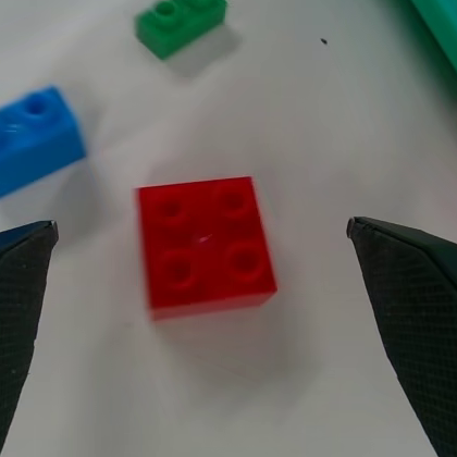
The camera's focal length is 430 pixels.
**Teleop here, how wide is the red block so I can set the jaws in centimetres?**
To fit around the red block, the fingers should spread 3.2 cm.

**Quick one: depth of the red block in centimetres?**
Measured from the camera, the red block is 11.2 cm away.

